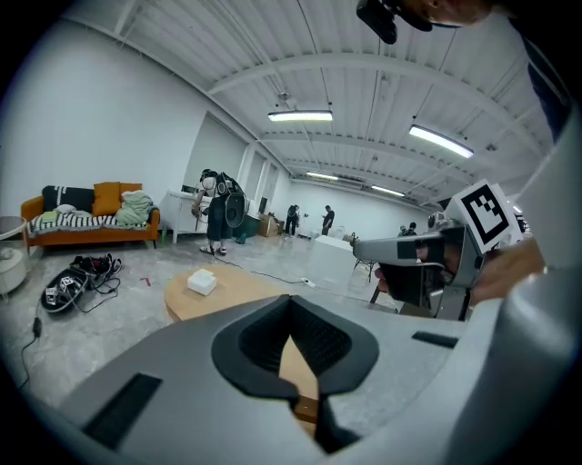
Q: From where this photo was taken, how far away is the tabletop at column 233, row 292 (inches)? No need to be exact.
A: approximately 22 in
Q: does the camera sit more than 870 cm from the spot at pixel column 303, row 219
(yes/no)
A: no
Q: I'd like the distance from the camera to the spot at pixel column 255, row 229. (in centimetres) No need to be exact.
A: approximately 378 cm
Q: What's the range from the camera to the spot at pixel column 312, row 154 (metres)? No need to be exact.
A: approximately 3.93 m
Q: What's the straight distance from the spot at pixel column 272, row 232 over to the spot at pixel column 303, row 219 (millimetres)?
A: approximately 1310 mm
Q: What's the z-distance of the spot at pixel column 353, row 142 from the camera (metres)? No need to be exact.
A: approximately 2.56 m
